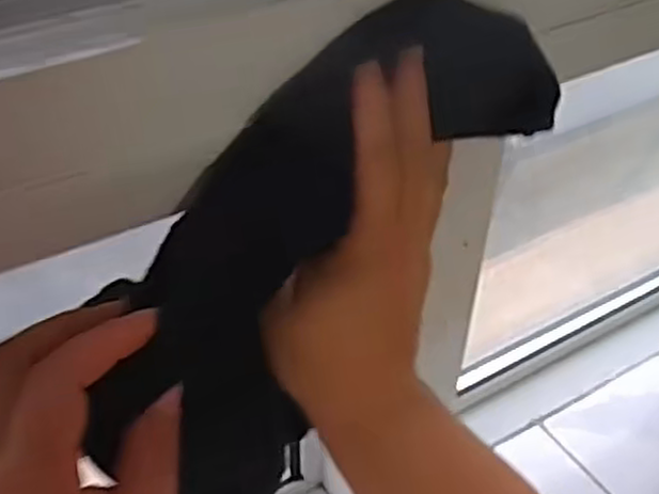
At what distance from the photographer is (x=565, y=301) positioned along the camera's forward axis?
0.855 m

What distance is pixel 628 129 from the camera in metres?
1.017

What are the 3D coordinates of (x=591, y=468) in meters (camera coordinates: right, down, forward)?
(0.213, 0.181, 0.648)

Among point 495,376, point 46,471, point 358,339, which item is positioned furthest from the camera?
point 495,376

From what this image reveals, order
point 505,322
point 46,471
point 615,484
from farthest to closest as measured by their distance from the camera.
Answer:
point 505,322, point 615,484, point 46,471

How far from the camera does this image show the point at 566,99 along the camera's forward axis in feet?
3.315

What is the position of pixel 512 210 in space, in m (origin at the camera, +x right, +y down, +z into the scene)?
(0.246, -0.049, 1.067)

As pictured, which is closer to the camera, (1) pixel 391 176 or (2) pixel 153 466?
(2) pixel 153 466

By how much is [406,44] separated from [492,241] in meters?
0.762

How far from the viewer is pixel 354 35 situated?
0.324 metres

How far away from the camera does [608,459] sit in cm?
65.6

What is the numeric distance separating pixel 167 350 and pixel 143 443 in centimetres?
5.0

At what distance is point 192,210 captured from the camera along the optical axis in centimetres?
32.3

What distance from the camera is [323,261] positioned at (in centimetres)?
31.2

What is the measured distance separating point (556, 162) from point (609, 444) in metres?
0.475

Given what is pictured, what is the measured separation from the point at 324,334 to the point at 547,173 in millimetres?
800

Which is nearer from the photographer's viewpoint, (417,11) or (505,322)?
(417,11)

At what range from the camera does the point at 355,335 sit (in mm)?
316

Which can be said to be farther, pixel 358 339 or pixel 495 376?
pixel 495 376

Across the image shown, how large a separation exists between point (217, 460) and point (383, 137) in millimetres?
161

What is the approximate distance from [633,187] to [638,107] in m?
0.106

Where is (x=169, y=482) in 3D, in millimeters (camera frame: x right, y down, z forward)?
(-60, 88, 289)

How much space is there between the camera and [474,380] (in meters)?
0.734
